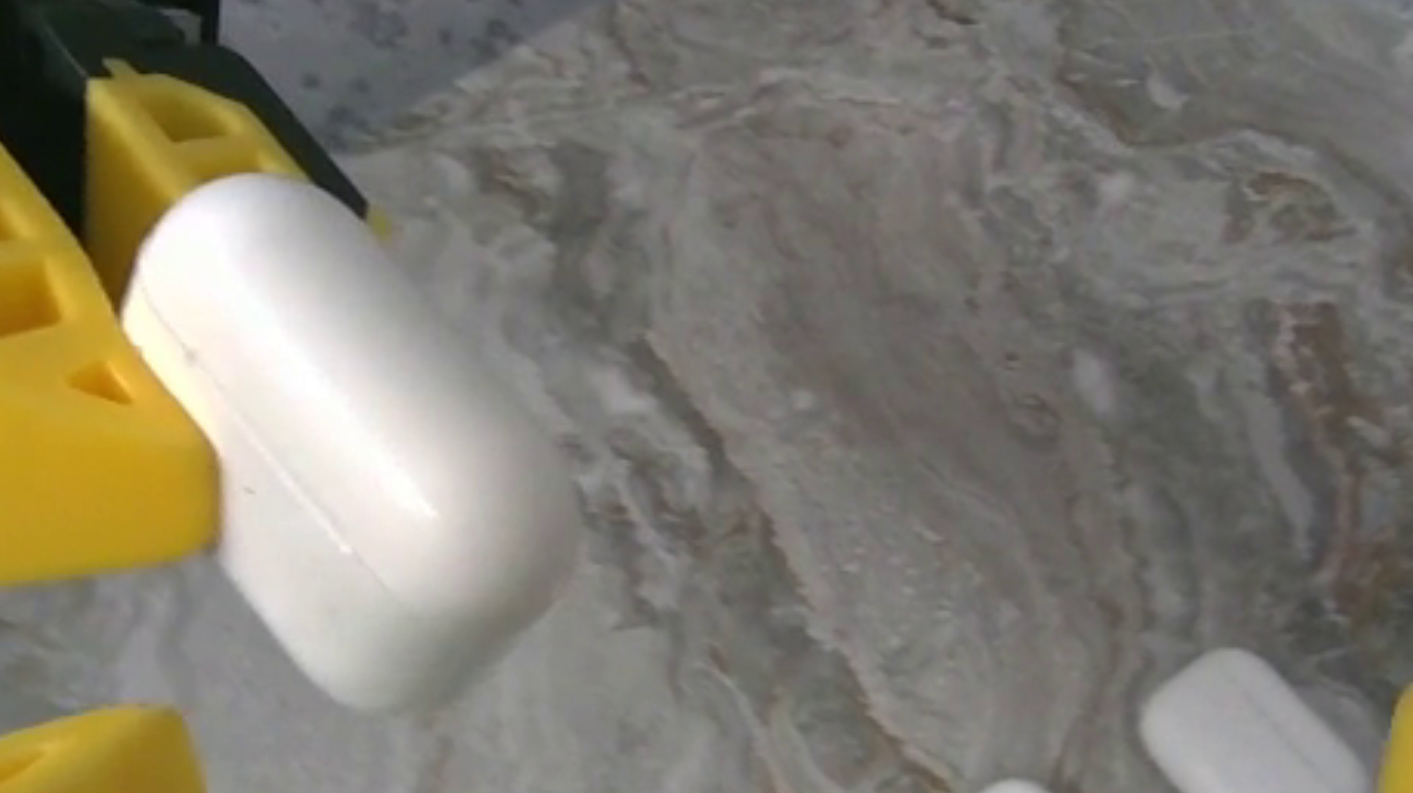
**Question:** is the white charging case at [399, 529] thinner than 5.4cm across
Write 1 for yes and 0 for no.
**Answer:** 1

